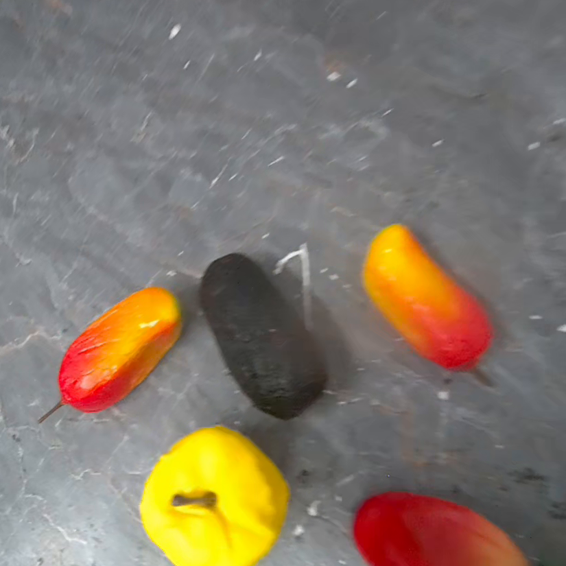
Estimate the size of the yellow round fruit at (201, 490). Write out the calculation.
True size: about 5.9 cm
Edge pixels: (167, 454), (263, 555)
Size in pixels = sqrt((263 - 167)^2 + (555 - 454)^2) = 139 px
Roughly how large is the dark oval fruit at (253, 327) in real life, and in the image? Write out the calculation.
True size: about 8.9 cm
Edge pixels: (212, 262), (305, 408)
Size in pixels = sqrt((305 - 212)^2 + (408 - 262)^2) = 173 px
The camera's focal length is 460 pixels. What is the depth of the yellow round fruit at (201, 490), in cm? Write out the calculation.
Depth = focal length * true size / size in pixels = 460 * 5.9 / 139 = 19.5 cm
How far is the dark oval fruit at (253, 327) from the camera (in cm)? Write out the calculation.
Depth = focal length * true size / size in pixels = 460 * 8.9 / 173 = 23.7 cm
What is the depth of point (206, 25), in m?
0.347
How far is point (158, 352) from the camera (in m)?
0.255
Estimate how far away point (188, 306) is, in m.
0.285
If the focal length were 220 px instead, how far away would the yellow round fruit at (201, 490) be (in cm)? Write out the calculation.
Depth = focal length * true size / size in pixels = 220 * 5.9 / 139 = 9.3 cm
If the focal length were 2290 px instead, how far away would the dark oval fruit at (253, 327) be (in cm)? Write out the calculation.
Depth = focal length * true size / size in pixels = 2290 * 8.9 / 173 = 117.8 cm
